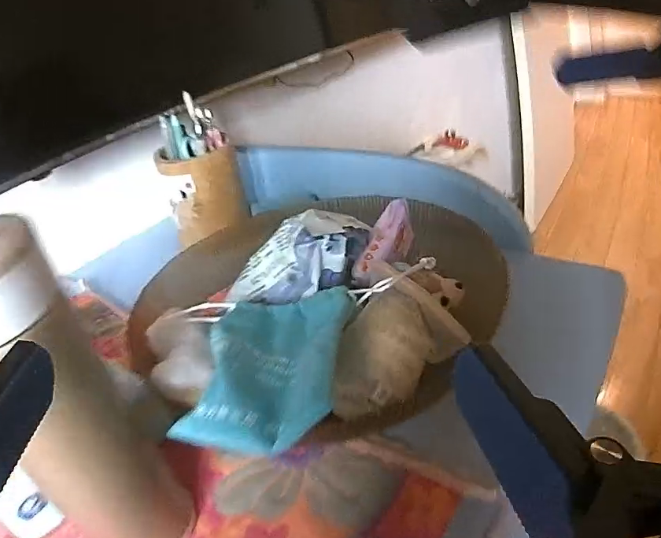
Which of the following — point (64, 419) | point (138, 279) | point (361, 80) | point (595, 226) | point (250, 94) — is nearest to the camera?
point (64, 419)

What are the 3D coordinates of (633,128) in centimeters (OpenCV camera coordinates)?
(208.0, -83.5, 269.1)

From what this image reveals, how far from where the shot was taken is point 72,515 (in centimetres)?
20.8

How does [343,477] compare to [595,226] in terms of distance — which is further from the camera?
[595,226]

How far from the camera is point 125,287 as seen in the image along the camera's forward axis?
0.580m

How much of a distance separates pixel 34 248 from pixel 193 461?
200 mm

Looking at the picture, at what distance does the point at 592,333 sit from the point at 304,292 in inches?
9.50

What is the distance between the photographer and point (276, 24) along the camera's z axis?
0.633m

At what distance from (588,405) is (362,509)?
171mm

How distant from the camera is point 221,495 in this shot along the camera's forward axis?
0.922 ft

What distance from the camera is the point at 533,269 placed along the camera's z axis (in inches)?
17.60

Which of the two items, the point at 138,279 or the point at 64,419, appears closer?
the point at 64,419

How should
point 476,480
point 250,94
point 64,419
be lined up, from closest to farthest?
point 64,419
point 476,480
point 250,94

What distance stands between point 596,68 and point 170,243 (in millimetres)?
571

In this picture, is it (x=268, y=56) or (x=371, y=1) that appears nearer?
(x=268, y=56)

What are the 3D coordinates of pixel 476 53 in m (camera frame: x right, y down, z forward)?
(0.483, -0.653, 1.374)

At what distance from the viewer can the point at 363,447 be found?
30.5cm

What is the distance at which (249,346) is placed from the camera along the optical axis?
0.901 feet

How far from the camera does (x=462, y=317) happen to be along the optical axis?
0.345 m

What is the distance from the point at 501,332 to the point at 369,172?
0.253 metres

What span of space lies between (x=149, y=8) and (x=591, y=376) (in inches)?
22.63

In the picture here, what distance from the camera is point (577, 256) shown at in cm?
177.2

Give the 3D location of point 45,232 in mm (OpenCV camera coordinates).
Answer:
(-356, -38, 532)
